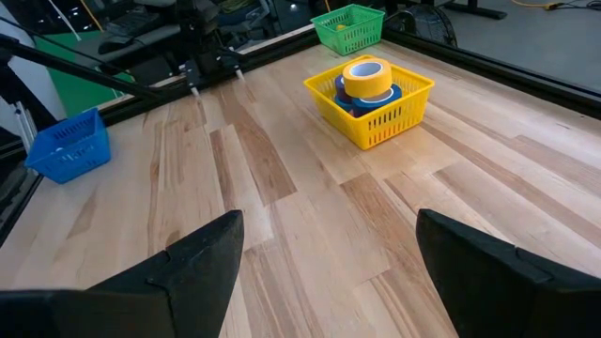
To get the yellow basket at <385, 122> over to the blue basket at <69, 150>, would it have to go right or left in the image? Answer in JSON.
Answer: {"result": "left"}
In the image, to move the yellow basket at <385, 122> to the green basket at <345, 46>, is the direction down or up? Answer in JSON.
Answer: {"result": "up"}
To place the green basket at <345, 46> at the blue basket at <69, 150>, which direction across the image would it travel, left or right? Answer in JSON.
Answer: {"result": "left"}
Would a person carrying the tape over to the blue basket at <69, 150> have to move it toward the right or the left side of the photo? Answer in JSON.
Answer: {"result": "left"}
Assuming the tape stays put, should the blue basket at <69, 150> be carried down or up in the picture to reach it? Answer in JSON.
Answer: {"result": "up"}
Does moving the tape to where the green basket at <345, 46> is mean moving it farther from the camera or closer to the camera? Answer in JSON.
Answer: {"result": "farther"}
